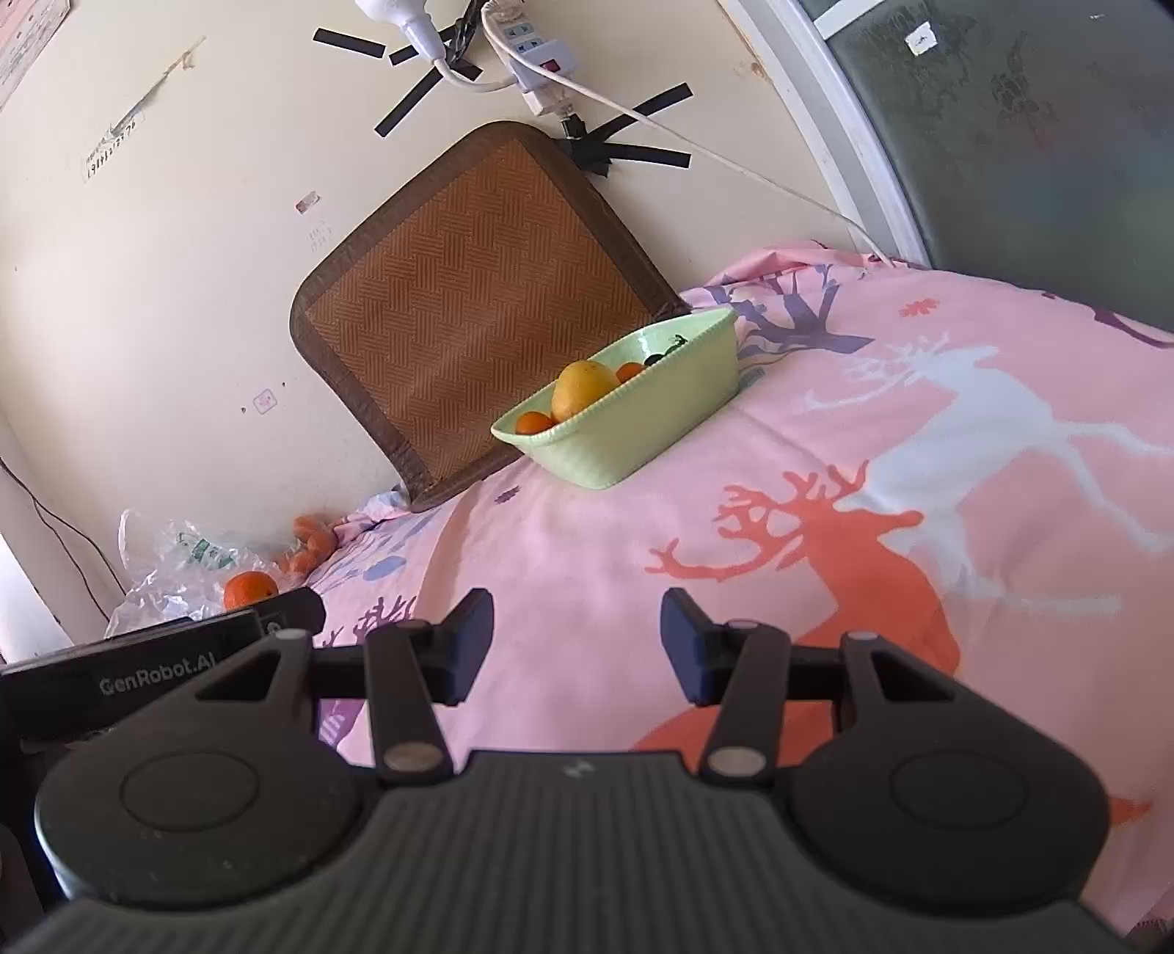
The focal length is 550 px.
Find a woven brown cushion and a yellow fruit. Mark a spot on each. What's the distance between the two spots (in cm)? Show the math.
Woven brown cushion: pixel (495, 273), depth ≈ 57.7 cm
Yellow fruit: pixel (585, 382), depth ≈ 39.1 cm
Difference across the image ≈ 18.1 cm
Depth difference = 57.7 − 39.1 = 18.6 cm
Distance = √(difference across the image² + depth difference²) = √(18.1² + 18.6²) = 26.0 cm
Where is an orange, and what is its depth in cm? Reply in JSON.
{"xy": [246, 584], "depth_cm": 54.4}
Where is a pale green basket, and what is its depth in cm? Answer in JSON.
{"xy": [654, 409], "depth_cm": 33.6}
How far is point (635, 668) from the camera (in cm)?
20.1
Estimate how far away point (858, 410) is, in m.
0.257
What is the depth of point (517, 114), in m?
0.524
